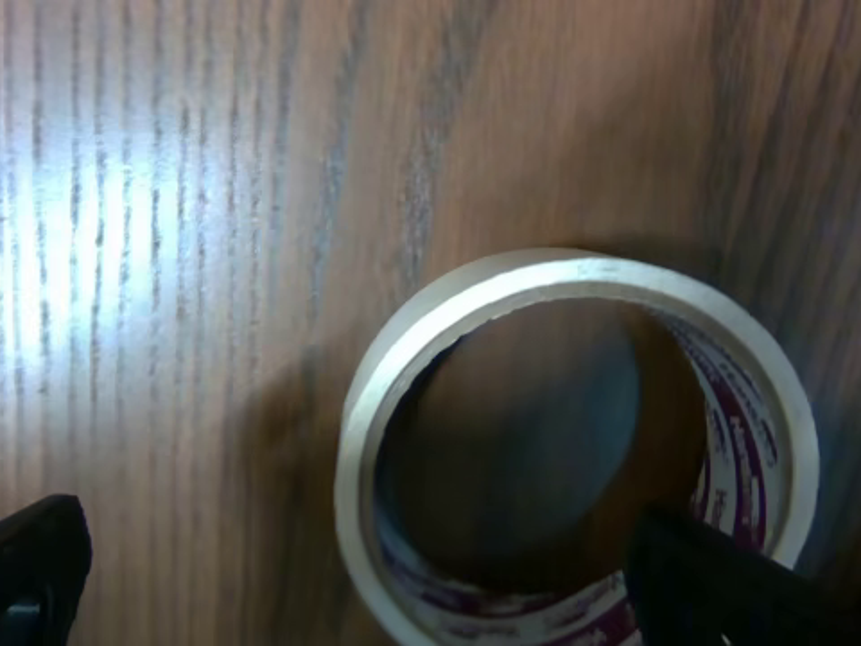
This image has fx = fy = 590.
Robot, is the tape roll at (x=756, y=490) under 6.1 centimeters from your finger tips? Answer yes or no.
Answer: No
